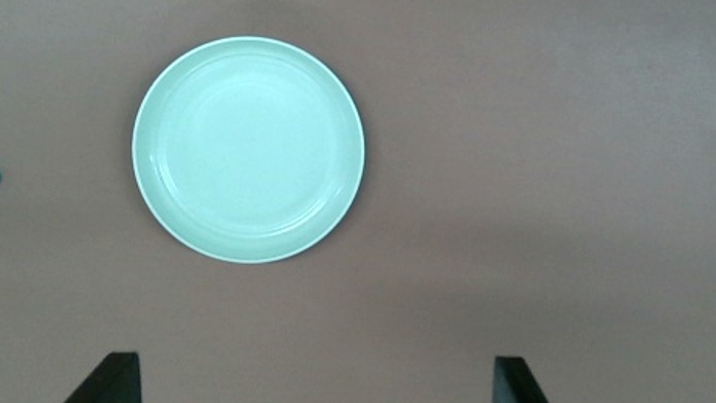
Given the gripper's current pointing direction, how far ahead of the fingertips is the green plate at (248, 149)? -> 15.0 in
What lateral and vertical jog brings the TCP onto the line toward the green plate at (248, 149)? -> 3.4 in to the left and 0.7 in up
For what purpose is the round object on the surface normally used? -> Serving or holding food
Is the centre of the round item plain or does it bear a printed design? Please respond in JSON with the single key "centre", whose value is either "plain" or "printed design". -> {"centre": "plain"}
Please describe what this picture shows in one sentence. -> A pale turquoise-green round plate rests on a plain brownish-grey surface, with two dark gripper fingertips visible at the bottom edge of the picture.
